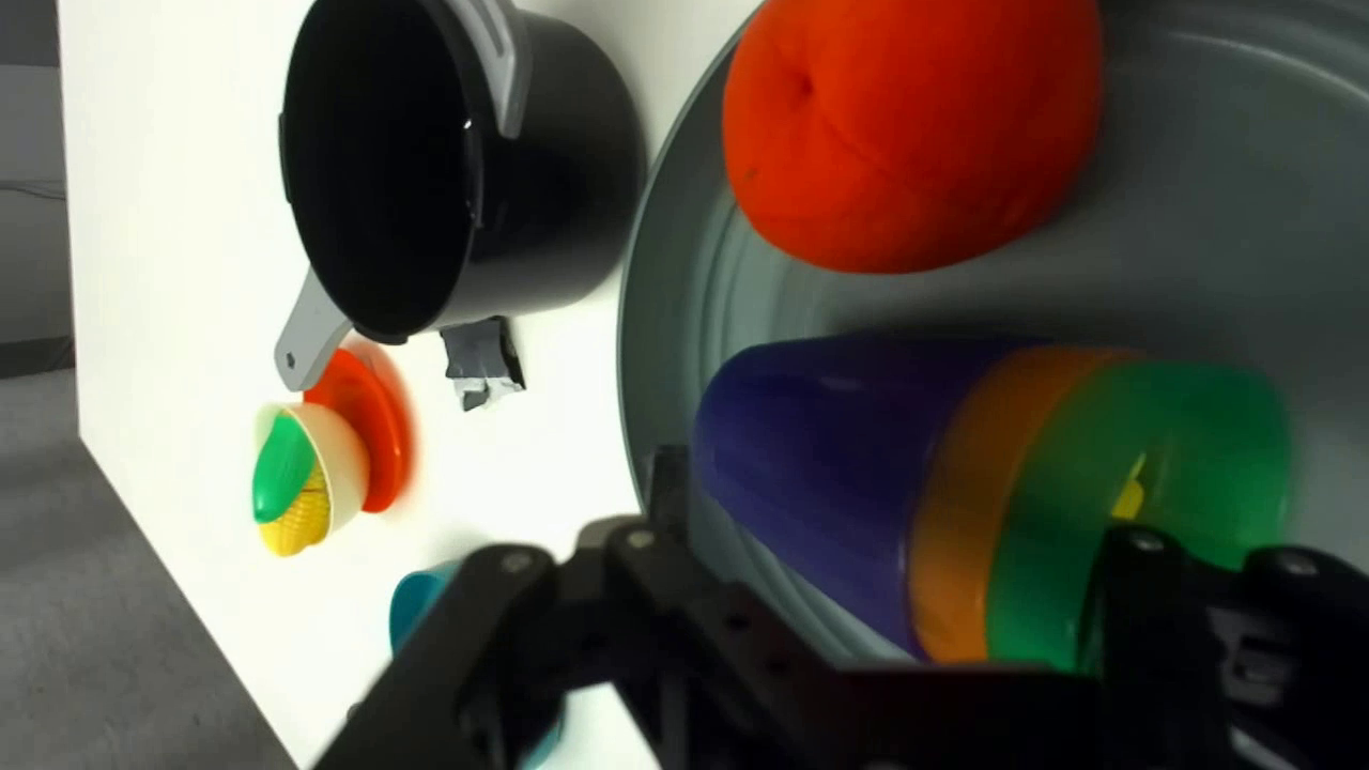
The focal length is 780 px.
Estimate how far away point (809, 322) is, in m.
0.247
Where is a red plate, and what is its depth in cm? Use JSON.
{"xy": [380, 418], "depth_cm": 41.8}
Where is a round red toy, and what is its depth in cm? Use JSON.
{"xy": [908, 128], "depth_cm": 14.4}
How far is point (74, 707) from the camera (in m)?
1.037
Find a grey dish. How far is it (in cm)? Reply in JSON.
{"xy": [1209, 267], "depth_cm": 18.0}
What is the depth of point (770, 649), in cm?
9.0
